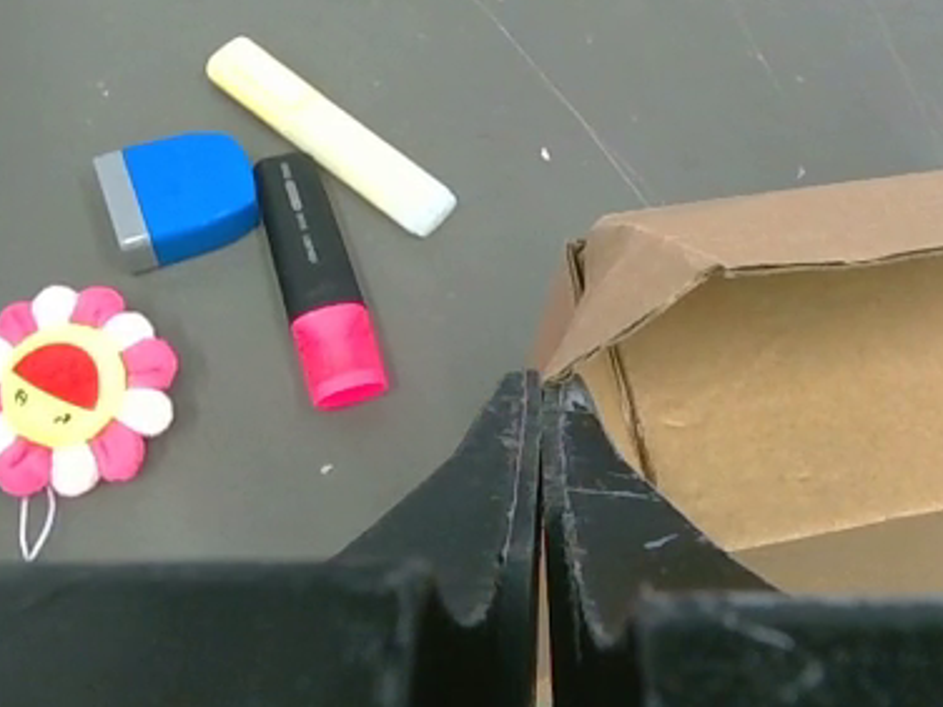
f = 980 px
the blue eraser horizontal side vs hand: Left
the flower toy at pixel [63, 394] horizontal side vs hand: Left
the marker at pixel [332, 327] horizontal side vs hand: Left
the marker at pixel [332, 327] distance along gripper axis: 12.3 centimetres
